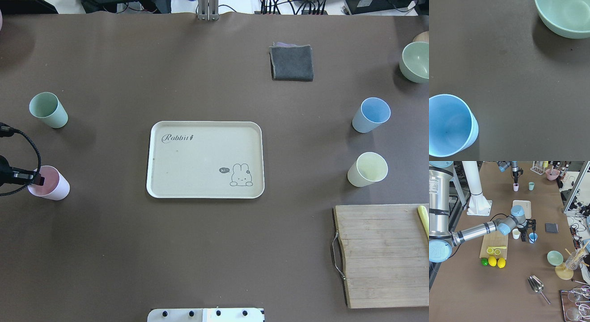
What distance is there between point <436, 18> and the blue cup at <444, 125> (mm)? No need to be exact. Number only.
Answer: 198
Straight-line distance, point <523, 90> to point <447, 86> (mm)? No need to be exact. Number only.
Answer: 125
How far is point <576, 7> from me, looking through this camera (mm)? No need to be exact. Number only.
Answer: 390
